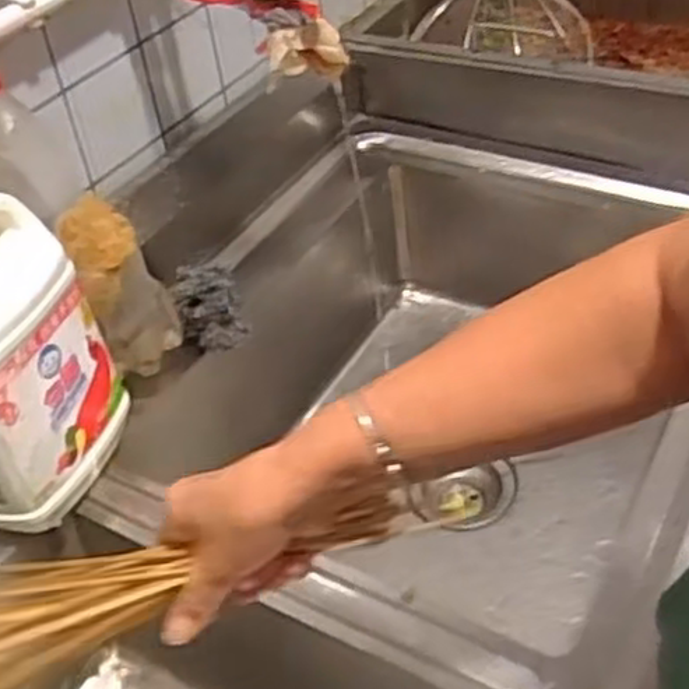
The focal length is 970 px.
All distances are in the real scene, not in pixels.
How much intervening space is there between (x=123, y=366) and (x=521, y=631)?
1.391 feet

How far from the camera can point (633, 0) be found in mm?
1406

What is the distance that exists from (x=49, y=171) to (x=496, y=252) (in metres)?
0.53

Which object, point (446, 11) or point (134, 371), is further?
point (446, 11)

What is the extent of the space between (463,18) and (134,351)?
68.0cm

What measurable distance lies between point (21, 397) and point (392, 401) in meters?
0.34

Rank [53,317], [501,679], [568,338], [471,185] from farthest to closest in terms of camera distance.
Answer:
[471,185]
[53,317]
[501,679]
[568,338]

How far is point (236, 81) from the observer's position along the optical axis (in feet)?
3.38

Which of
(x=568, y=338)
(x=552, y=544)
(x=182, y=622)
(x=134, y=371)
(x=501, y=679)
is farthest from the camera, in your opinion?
(x=552, y=544)

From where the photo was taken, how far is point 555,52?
1177mm

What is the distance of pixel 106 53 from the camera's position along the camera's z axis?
870 millimetres

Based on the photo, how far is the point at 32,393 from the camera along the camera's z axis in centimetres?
72.3

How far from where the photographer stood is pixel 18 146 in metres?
0.81

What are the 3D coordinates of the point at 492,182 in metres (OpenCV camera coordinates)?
(0.171, -0.187, 1.095)

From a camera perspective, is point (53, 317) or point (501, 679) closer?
point (501, 679)

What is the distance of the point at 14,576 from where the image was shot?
0.57m

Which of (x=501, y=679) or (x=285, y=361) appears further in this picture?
(x=285, y=361)

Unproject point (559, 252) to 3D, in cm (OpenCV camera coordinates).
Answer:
(24.3, -10.4, 107.6)

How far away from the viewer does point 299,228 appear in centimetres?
108.1

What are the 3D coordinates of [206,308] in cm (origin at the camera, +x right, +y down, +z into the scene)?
(-12.8, -3.6, 91.1)

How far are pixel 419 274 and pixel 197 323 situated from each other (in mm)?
413

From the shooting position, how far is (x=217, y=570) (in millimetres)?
528

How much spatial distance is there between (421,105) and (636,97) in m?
0.27
